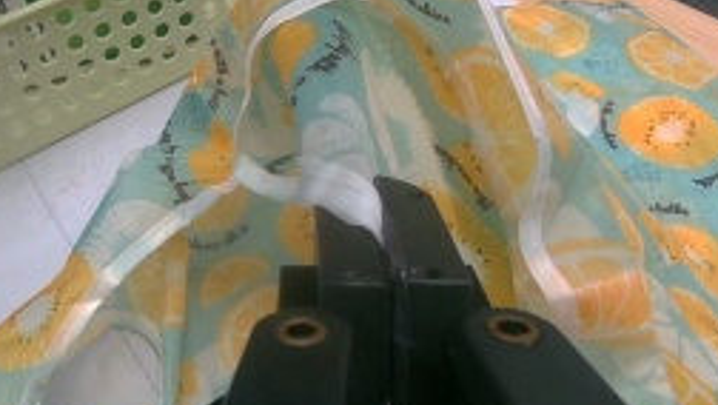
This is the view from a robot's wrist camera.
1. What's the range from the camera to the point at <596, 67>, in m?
0.335 m
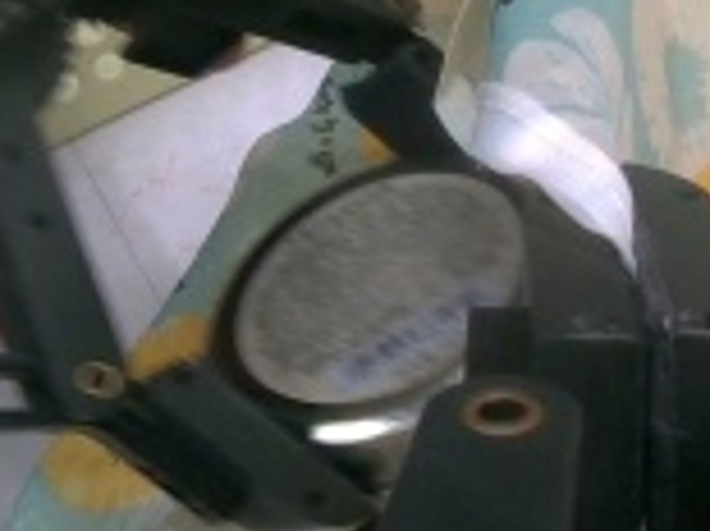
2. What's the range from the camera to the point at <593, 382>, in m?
0.081 m
